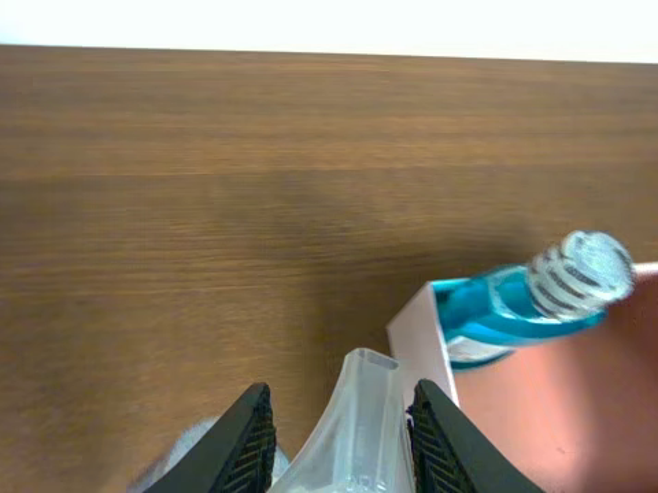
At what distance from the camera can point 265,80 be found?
436 mm

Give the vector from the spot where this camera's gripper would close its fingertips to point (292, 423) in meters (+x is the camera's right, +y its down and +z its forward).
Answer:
(-0.027, 0.085, 0.205)

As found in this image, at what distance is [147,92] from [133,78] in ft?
0.07

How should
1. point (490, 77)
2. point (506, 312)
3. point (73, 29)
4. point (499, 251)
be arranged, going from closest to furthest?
point (506, 312)
point (499, 251)
point (73, 29)
point (490, 77)

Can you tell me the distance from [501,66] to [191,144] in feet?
1.14

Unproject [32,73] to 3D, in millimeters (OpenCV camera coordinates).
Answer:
(-264, -154, 403)

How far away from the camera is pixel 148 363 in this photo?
0.31 metres

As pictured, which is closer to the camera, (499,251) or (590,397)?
(590,397)

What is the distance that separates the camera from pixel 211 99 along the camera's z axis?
417 mm

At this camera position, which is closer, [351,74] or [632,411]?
[632,411]

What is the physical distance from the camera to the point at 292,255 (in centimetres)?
35.5

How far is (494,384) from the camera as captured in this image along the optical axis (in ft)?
1.08

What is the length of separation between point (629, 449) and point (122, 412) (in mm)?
360

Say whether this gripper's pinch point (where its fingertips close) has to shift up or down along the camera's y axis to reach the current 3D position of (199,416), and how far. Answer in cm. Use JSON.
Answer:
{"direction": "down", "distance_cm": 7.8}

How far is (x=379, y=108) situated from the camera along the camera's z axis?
43.8cm

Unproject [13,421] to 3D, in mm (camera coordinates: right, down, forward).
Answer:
(-196, 109, 282)

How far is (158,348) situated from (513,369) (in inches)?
10.30

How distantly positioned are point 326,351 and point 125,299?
14.9cm

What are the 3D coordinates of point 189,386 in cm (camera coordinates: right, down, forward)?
(-9.3, 9.5, 30.3)

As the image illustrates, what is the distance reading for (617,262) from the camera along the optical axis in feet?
0.58

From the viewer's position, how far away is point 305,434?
0.30 meters

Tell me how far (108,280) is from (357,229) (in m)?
0.19

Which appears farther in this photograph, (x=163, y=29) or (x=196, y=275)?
(x=163, y=29)

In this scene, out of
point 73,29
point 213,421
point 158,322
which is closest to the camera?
point 213,421

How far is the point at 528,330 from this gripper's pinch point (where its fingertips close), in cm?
14.8

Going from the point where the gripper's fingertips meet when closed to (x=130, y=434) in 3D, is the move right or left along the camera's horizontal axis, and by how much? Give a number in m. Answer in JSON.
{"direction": "left", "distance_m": 0.128}

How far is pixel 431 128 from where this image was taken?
1.431 ft
